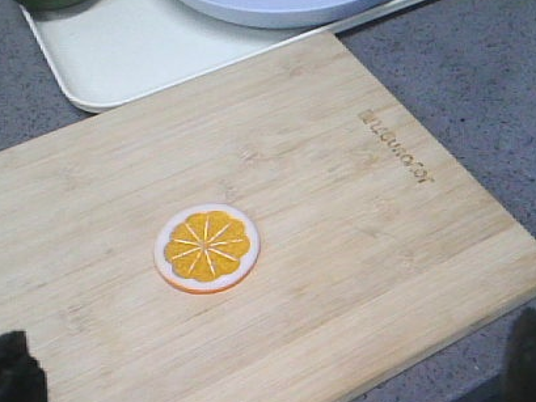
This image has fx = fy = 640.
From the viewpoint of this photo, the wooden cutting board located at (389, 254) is 348 mm away.
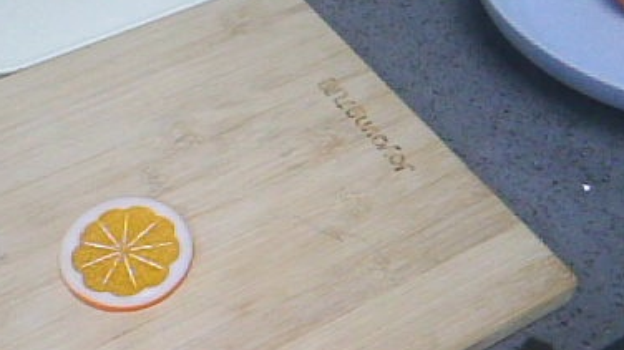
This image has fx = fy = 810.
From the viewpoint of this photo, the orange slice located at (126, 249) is 349 mm away.
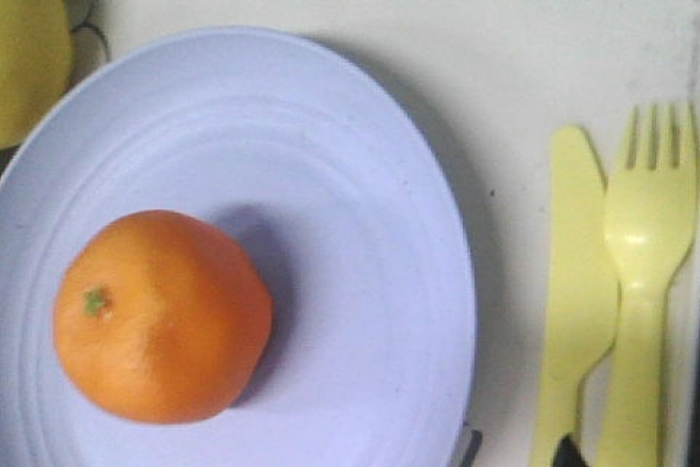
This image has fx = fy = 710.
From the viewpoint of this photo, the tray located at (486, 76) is 252 mm away.
